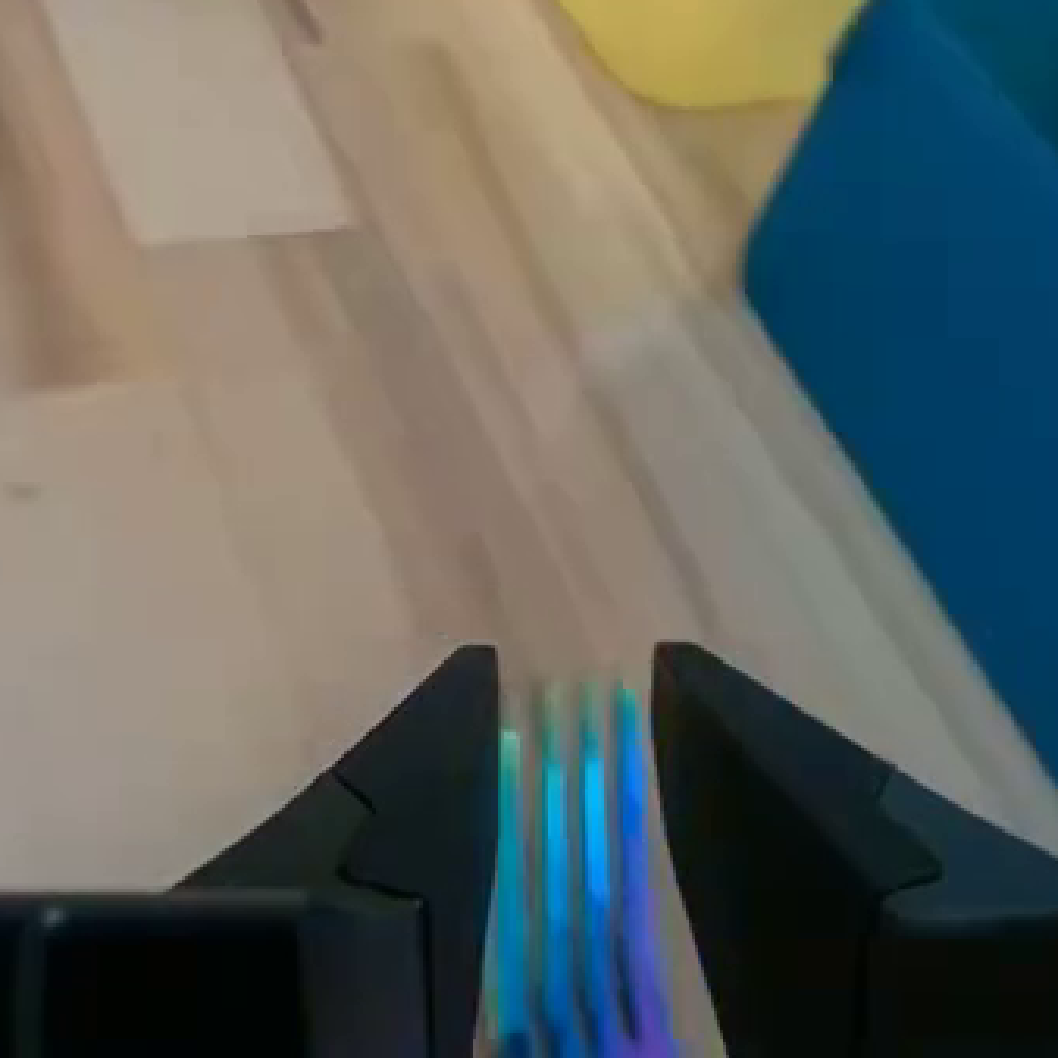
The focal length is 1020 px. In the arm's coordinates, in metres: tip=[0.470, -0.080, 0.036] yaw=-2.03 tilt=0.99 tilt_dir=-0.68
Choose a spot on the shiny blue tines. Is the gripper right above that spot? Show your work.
Shiny blue tines: pixel (580, 759)
Spot straight below the gripper: (473, 794)
Gap right in the picture ~ 0.016 m
Gap up in the picture ~ 0.007 m
Picture right, in the arm's axes = (cos(yaw), sin(yaw)) = (cos(-2.03), sin(-2.03)) = (-0.443, -0.896)
Picture up, in the arm's axes = (-sin(yaw), cos(yaw)) = (0.896, -0.443)
Move = gap right * picture right + gap up * picture up = 0.016 * (-0.443, -0.896) + 0.007 * (0.896, -0.443) = (-0.001, -0.017) m
Goal = tip + move = (0.470, -0.080) + (-0.001, -0.017) = (0.469, -0.097) m
Distance to move = sqrt((-0.001)**2 + (-0.017)**2) = 0.017 m
Lined up (within 0.02 m)? 0.017 < 0.02, so yes
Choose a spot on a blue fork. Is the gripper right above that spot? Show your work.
Blue fork: pixel (580, 831)
Spot straight below the gripper: (473, 794)
Gap right in the picture ~ 0.015 m
Gap up in the picture ~ -0.005 m
Picture right, in the arm's axes = (cos(yaw), sin(yaw)) = (cos(-2.03), sin(-2.03)) = (-0.443, -0.896)
Picture up, in the arm's axes = (-sin(yaw), cos(yaw)) = (0.896, -0.443)
Move = gap right * picture right + gap up * picture up = 0.015 * (-0.443, -0.896) + (-0.005) * (0.896, -0.443) = (-0.011, -0.011) m
Goal = tip + move = (0.470, -0.080) + (-0.011, -0.011) = (0.459, -0.091) m
Distance to move = sqrt((-0.011)**2 + (-0.011)**2) = 0.016 m
Lined up (within 0.02 m)? 0.016 < 0.02, so yes
